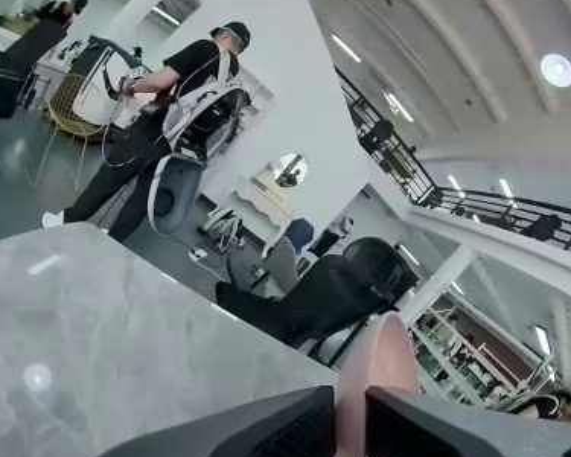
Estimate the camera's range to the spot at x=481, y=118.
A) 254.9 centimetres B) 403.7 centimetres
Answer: B) 403.7 centimetres
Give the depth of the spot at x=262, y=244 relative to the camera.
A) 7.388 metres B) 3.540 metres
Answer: B) 3.540 metres
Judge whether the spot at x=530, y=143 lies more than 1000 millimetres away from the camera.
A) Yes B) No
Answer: A) Yes
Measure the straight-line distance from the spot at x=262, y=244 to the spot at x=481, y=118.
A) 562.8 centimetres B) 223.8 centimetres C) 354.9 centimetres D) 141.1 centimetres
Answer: A) 562.8 centimetres
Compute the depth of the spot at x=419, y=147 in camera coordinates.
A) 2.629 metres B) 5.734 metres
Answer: B) 5.734 metres
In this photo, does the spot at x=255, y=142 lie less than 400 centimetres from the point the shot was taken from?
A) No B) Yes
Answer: B) Yes
